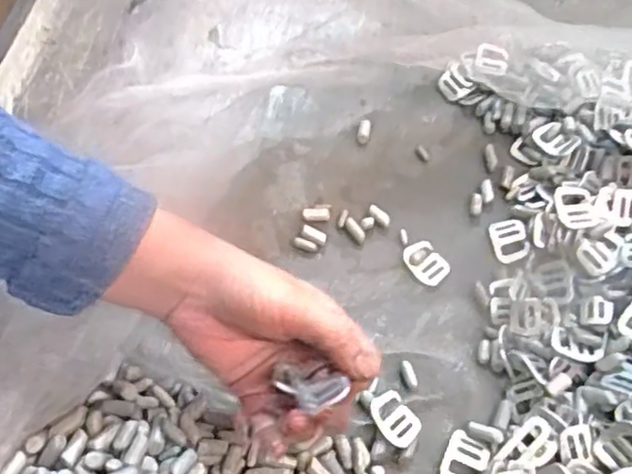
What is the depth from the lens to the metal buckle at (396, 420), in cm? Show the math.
Edges: (375, 396), (412, 442)
Physical size across the view ≈ 3.7 cm
Size in the image = √((412 - 375)² + (442 - 396)²) = 59 px
Focal length ≈ 650 px
Depth = focal length · physical size / size in the image = 650 · 3.7 / 59 = 40.8 cm
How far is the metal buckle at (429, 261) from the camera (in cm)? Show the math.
Edges: (408, 245), (441, 282)
Physical size across the view ≈ 3.6 cm
Size in the image = √((441 - 408)² + (282 - 245)²) = 50 px
Depth = focal length · physical size / size in the image = 650 · 3.6 / 50 = 46.8 cm
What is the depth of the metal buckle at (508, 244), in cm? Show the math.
Edges: (503, 220), (515, 262)
Physical size across the view ≈ 3.2 cm
Size in the image = √((515 - 503)² + (262 - 220)²) = 44 px
Depth = focal length · physical size / size in the image = 650 · 3.2 / 44 = 47.3 cm
